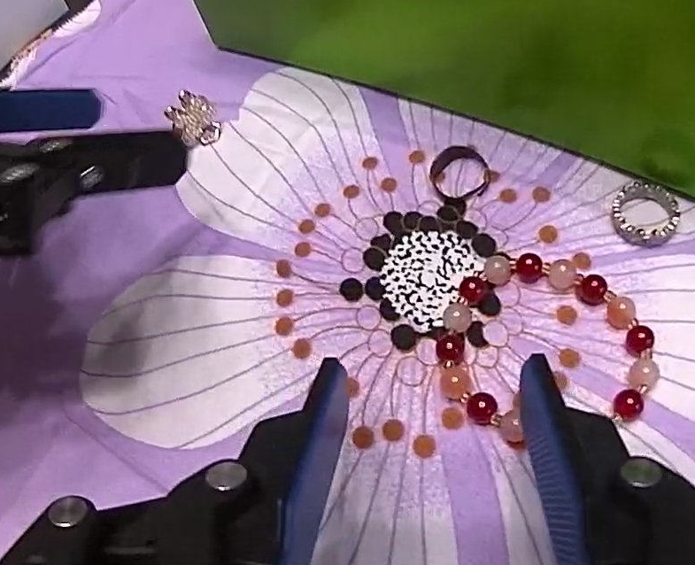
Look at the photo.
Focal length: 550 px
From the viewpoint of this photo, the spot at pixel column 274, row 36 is 23 centimetres away.
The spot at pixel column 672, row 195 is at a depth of 15 centimetres.
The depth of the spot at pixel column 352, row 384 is 15 centimetres.
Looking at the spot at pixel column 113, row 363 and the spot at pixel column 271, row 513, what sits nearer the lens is the spot at pixel column 271, row 513.
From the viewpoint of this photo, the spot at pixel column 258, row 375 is 16 centimetres away.
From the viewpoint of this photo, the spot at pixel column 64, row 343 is 19 centimetres away.
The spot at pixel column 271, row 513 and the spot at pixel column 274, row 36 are 21 centimetres apart.
